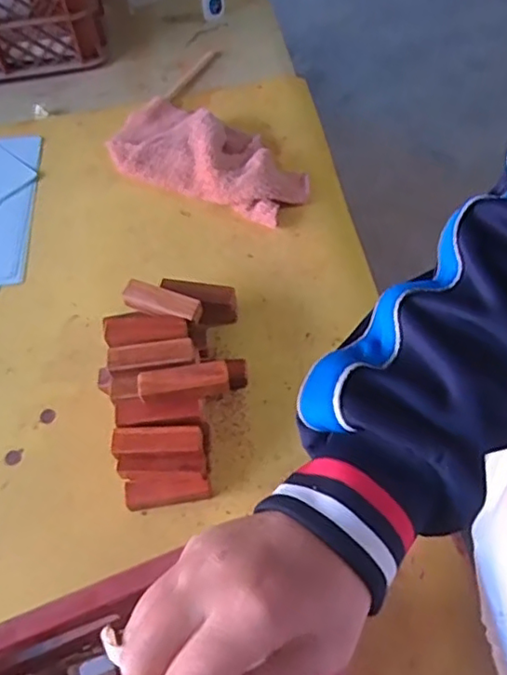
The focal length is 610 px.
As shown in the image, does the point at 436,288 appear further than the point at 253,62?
No

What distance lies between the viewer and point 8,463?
59.4 centimetres

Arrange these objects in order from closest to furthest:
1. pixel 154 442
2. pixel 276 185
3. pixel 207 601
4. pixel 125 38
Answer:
pixel 207 601, pixel 154 442, pixel 276 185, pixel 125 38

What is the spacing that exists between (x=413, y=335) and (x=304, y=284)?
0.376 metres

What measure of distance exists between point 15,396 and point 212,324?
8.52 inches

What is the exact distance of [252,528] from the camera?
254mm

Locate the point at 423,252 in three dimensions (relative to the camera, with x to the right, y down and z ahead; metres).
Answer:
(0.387, -0.194, 1.392)

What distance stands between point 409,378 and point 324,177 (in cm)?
49.9

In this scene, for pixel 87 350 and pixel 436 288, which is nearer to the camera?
pixel 436 288

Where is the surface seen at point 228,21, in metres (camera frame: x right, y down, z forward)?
(-0.037, -0.470, 0.907)

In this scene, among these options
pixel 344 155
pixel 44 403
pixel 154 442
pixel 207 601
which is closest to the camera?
pixel 207 601

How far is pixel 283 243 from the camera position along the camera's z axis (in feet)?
2.296

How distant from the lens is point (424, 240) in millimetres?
1386

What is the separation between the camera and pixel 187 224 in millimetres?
721

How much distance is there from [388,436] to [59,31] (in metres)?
0.790

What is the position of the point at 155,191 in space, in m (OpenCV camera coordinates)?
(-0.118, -0.176, 0.738)

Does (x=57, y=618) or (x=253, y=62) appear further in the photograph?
(x=253, y=62)

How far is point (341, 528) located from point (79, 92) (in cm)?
77.7

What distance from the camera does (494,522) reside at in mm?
404

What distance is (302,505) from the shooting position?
0.855ft

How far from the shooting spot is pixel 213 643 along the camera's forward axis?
0.705 feet

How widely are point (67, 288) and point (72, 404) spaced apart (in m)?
0.142

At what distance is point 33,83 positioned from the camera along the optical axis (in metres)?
0.854
